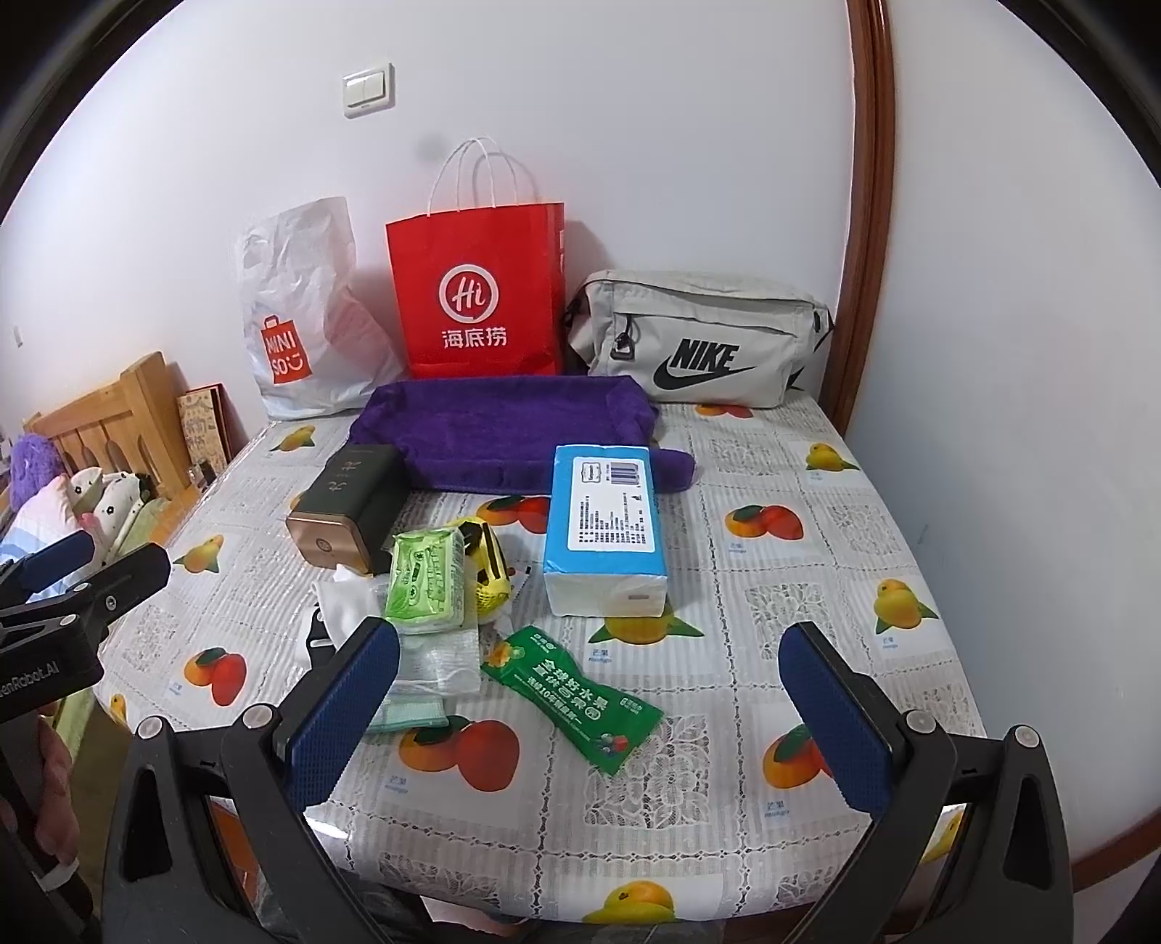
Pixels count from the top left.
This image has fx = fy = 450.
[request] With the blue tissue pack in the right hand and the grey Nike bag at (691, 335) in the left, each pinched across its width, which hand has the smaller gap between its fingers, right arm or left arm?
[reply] Right arm
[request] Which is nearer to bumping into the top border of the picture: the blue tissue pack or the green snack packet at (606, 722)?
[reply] The blue tissue pack
